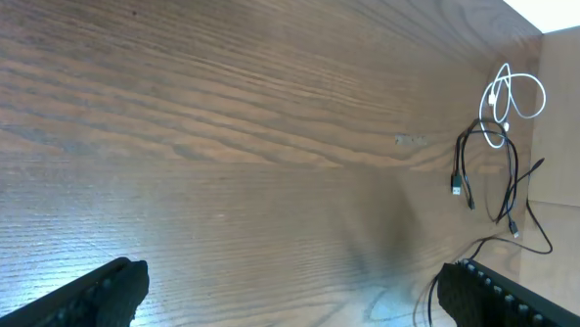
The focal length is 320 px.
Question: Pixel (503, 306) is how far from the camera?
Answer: 7.2 cm

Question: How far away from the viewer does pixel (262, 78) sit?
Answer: 32.8 cm

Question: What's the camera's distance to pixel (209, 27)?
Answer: 29.3 cm

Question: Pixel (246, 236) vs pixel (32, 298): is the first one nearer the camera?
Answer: nope

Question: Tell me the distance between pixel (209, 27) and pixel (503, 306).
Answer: 29.8 cm

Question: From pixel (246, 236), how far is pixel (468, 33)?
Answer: 53.3 cm

